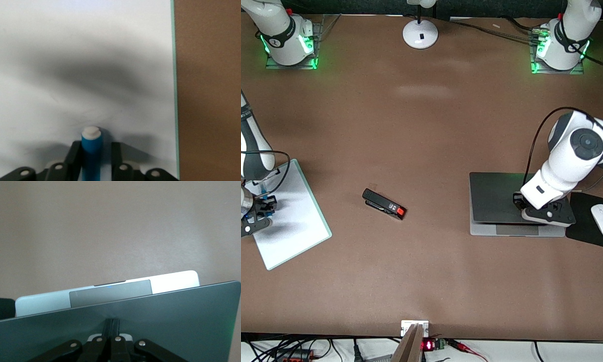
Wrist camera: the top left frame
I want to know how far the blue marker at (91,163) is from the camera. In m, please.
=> Approximately 0.149 meters.
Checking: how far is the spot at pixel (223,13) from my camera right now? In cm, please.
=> Approximately 14.3 centimeters.
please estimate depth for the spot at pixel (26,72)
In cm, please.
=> Approximately 14.2 centimeters.
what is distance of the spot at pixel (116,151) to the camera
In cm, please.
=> Approximately 14.1 centimeters.
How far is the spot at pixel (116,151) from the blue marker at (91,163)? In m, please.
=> Approximately 0.025 meters.
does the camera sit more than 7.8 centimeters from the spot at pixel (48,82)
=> Yes.
